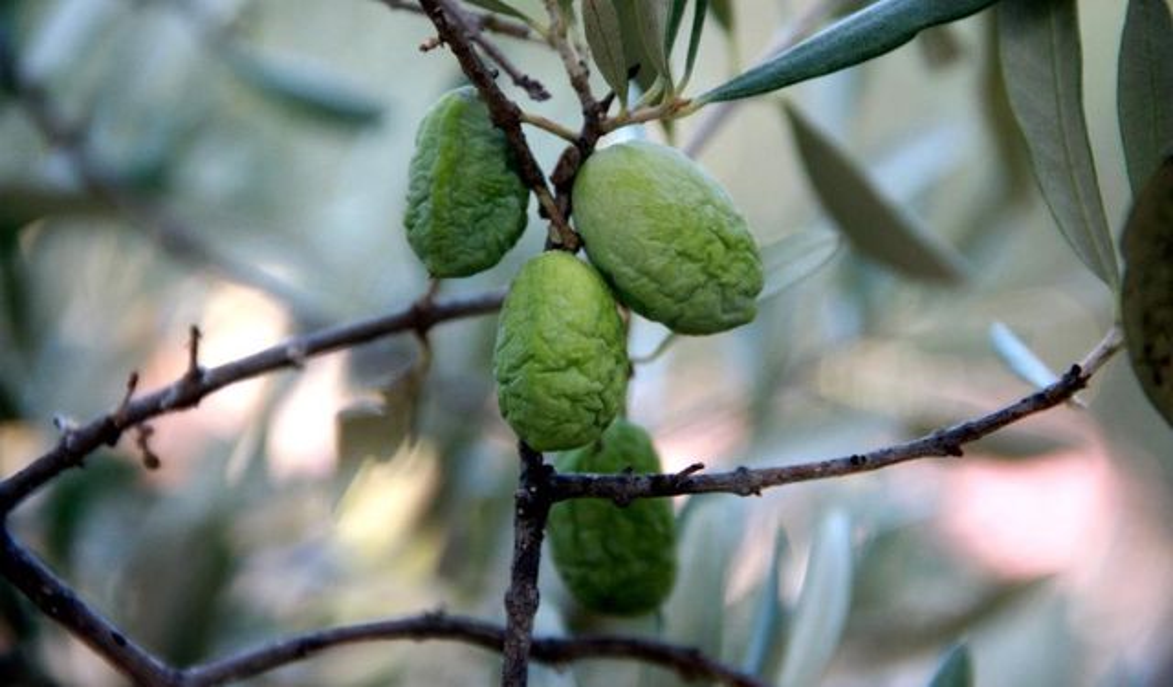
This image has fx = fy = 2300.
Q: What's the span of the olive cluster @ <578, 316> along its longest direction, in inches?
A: 2.3
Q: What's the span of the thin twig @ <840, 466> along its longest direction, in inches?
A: 2.3
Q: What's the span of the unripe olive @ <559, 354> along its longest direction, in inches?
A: 0.8
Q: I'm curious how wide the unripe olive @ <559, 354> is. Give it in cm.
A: 1.3
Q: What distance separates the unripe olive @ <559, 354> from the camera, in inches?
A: 9.1
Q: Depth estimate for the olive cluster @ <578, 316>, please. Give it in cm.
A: 23.2
